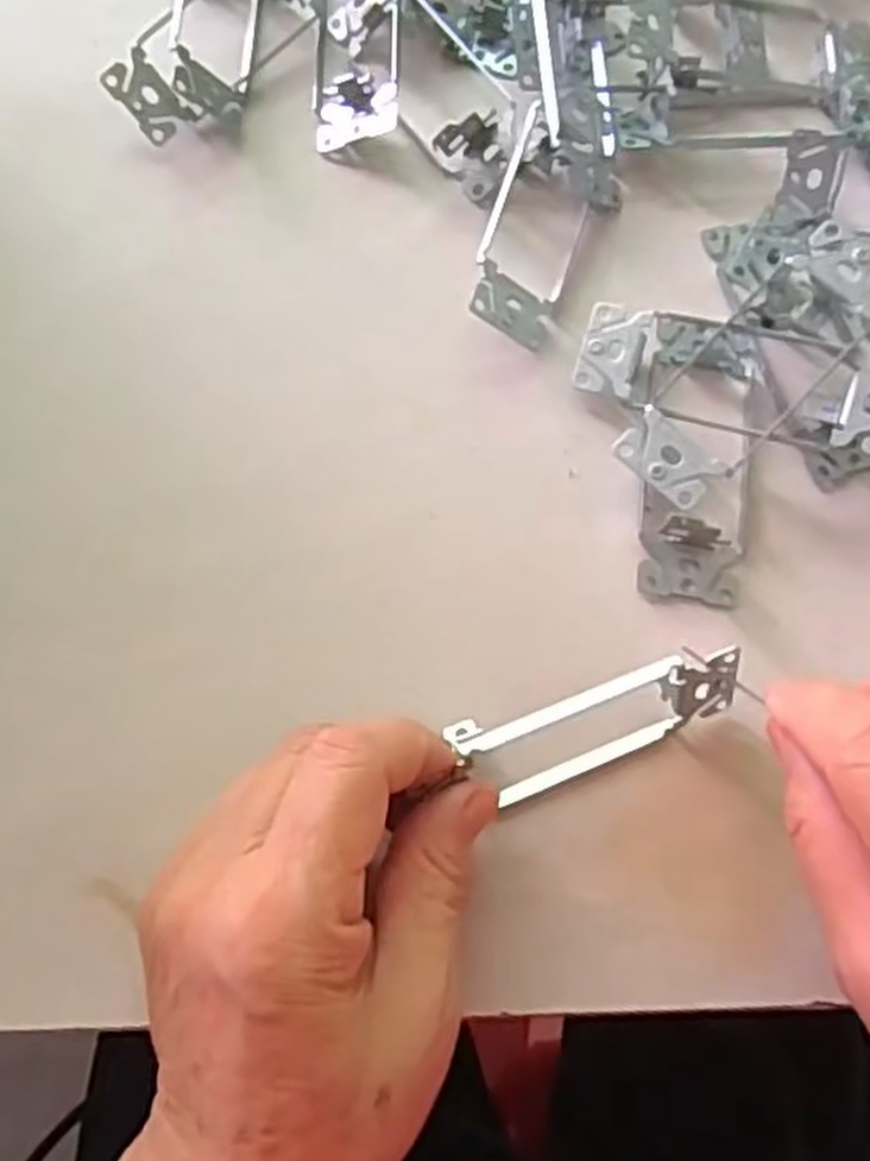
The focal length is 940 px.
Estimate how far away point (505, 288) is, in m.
0.34
